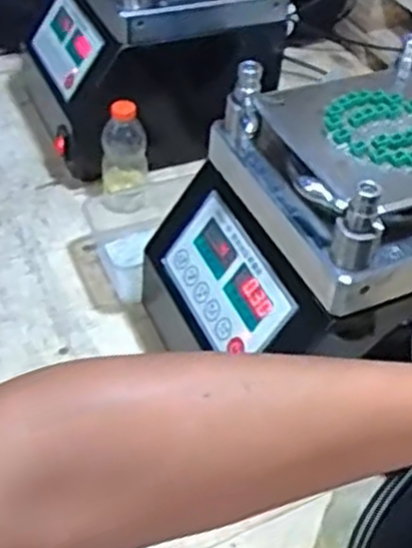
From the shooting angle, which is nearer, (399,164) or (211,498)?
(211,498)

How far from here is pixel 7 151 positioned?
1.035 meters

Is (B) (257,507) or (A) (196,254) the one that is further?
(A) (196,254)

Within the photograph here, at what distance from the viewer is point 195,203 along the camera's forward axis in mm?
714

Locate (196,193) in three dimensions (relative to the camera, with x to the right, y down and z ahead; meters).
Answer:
(-0.008, -0.074, 0.713)

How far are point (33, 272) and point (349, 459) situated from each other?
0.599 m

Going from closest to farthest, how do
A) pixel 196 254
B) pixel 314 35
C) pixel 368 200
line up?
pixel 368 200 → pixel 196 254 → pixel 314 35

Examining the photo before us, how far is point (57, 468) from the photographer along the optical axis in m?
0.294

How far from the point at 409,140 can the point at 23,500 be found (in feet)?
1.440

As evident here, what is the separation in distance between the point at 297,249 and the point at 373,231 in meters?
0.069

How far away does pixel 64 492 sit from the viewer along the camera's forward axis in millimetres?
296

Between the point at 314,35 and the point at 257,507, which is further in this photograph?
the point at 314,35

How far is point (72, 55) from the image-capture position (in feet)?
3.128

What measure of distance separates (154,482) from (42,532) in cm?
4.3

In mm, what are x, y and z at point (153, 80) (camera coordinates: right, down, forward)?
(-65, -239, 946)

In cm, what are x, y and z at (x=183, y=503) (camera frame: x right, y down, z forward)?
(-0.8, 8.9, 31.9)

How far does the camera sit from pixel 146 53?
88.0 cm

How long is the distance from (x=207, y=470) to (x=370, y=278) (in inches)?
11.39

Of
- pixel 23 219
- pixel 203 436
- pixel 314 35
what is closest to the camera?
pixel 203 436

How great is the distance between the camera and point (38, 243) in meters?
0.906

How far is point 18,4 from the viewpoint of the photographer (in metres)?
1.152

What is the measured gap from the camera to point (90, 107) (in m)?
0.936

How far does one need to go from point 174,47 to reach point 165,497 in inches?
26.64
